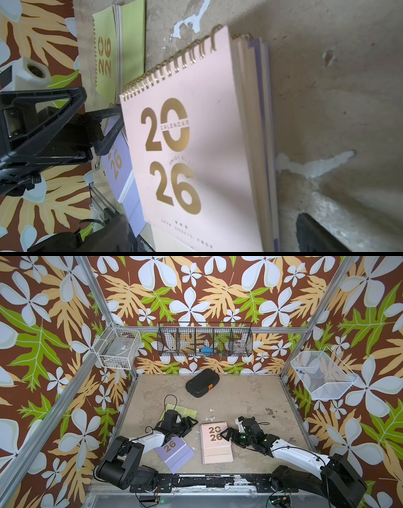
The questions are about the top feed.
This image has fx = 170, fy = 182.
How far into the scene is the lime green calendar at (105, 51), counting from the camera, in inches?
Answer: 13.4 in
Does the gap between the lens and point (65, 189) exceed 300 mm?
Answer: Yes
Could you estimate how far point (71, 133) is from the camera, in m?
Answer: 0.248 m
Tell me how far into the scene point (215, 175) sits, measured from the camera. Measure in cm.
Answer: 10.7 cm
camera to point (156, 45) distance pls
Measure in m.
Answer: 0.232 m
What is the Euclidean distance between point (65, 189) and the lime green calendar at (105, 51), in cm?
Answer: 50.4 cm
